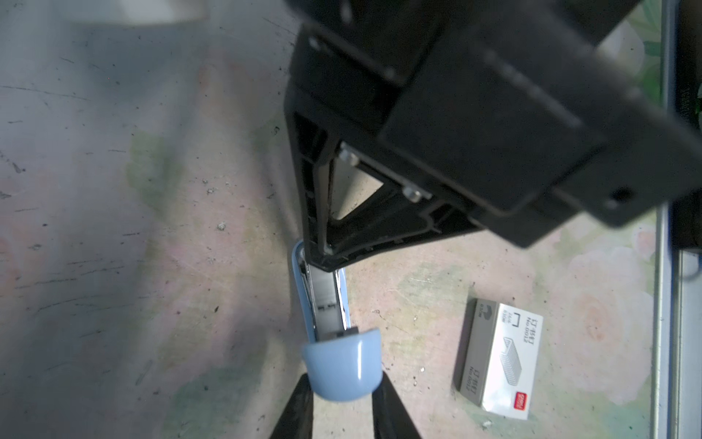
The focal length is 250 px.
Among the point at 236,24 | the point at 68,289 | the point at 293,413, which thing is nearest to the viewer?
the point at 293,413

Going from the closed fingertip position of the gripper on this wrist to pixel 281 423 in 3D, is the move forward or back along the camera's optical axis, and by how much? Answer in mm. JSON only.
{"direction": "back", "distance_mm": 25}

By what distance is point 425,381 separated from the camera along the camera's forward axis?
0.15m

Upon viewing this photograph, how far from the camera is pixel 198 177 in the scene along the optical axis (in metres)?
0.14

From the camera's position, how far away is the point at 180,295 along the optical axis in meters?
0.13

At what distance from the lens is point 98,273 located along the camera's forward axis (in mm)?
127

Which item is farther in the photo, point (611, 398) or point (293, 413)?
point (611, 398)

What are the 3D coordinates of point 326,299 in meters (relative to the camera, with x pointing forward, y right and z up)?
(0.124, -0.008, -0.028)

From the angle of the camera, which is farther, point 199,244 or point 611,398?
point 611,398

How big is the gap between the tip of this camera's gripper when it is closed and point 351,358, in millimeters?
15

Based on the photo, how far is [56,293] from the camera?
0.12m

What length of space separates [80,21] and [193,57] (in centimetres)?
6.0

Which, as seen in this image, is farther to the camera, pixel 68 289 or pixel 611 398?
pixel 611 398

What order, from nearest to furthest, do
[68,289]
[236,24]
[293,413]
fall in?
[293,413]
[68,289]
[236,24]

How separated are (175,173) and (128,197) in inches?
1.03

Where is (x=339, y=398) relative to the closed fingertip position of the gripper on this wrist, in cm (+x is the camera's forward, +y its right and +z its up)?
(-0.9, 0.0, 0.0)

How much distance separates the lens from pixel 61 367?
0.12 m

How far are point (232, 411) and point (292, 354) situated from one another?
4.0 centimetres

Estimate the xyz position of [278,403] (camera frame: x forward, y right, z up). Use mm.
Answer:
(133, -34, -83)

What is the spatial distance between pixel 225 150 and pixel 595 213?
0.15m

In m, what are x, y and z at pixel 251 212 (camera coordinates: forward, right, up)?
(0.140, -0.051, 0.014)

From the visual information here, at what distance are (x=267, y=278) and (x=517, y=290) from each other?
0.16 m

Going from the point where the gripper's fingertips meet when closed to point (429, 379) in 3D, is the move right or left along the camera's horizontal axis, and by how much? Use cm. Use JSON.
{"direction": "right", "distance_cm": 5.3}

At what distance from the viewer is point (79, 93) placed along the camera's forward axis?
133 millimetres

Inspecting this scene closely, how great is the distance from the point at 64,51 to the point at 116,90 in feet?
0.11

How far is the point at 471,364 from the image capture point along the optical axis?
144 mm

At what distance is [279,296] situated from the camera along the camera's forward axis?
0.14 meters
